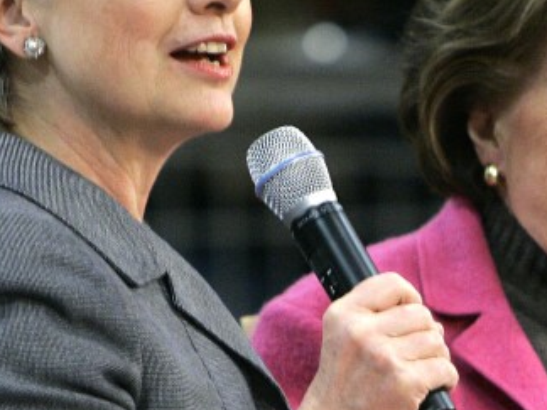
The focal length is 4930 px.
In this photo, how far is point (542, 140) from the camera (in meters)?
5.63

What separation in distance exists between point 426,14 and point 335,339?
1388 millimetres

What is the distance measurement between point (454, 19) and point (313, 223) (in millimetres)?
1039

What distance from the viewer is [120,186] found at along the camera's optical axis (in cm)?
499

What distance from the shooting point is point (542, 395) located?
215 inches

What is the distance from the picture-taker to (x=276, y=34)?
10.3 metres

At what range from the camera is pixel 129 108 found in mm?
4824

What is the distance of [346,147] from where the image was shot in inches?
382

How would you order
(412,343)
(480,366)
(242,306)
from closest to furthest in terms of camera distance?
(412,343) < (480,366) < (242,306)

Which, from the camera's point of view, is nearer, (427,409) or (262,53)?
(427,409)

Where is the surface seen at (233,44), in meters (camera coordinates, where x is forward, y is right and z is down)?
(4.90, -0.04, -0.16)

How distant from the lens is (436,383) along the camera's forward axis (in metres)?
4.48

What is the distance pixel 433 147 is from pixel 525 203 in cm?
18

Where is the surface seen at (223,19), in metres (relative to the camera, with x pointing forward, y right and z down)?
(4.87, -0.05, -0.18)

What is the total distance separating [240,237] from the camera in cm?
952

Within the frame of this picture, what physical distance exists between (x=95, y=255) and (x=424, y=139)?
1.27 m

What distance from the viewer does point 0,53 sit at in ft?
16.0

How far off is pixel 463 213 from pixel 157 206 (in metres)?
3.81

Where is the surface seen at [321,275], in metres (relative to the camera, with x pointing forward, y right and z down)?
(4.72, 0.05, 0.07)

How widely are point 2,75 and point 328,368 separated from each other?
54 cm

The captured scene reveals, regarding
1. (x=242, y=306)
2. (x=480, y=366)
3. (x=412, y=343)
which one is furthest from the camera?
(x=242, y=306)

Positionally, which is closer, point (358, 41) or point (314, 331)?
point (314, 331)

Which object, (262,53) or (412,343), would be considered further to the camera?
(262,53)
